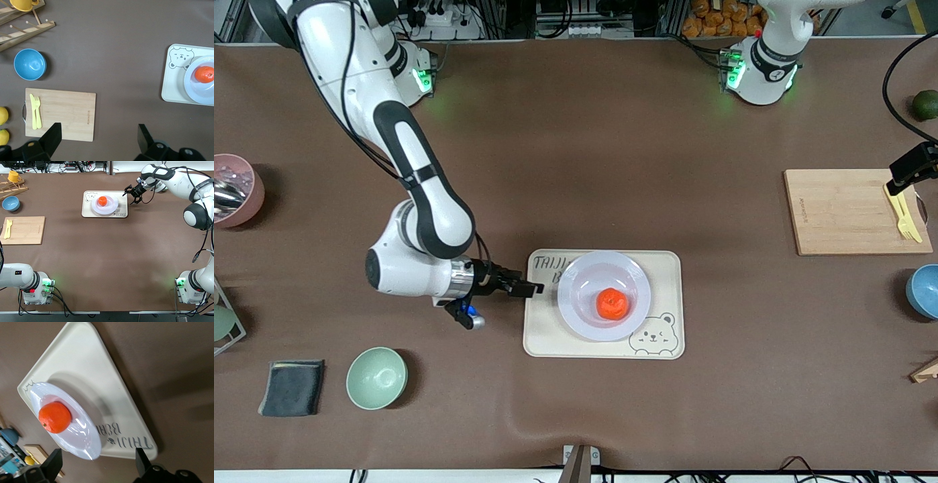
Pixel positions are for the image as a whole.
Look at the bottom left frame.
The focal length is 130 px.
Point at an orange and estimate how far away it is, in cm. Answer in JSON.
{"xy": [54, 417], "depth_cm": 26.9}
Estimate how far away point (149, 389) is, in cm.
18.3
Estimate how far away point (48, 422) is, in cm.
26.8
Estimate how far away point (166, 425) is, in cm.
19.9
